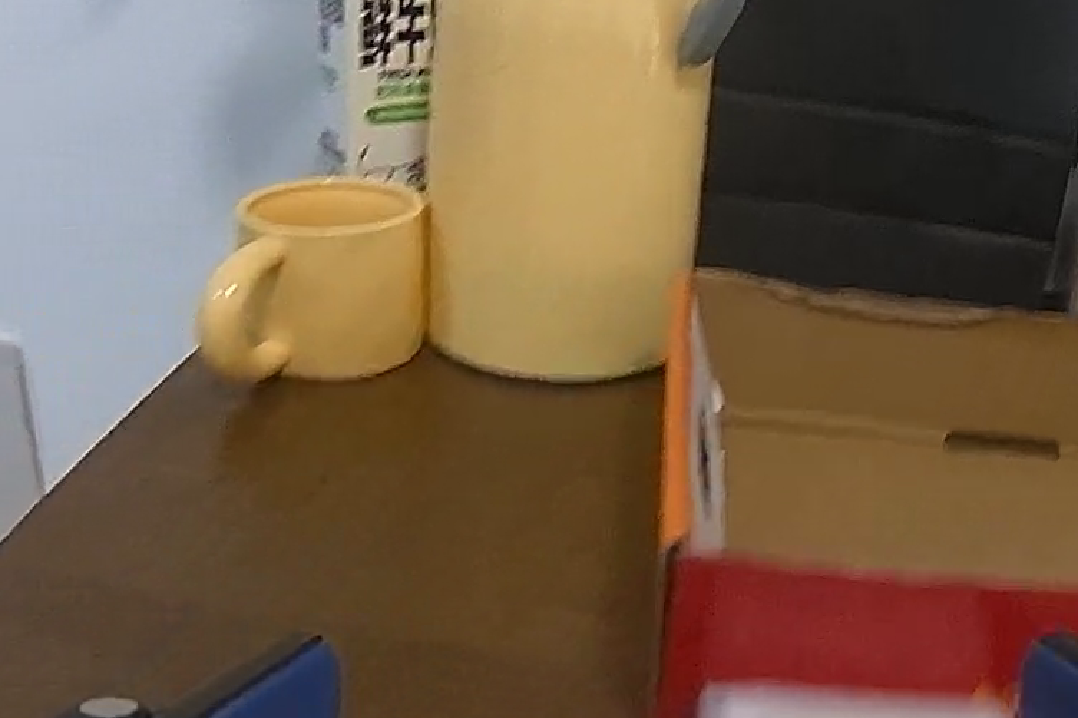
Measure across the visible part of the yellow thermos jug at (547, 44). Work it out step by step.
Actual span ≈ 13.0 cm
Opposite edges: (439, 19), (708, 82)
Apparent span = √((708 − 439)² + (82 − 19)²) = 276 px
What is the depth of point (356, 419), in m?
0.469
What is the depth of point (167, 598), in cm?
33.8
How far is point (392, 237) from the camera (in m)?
0.490
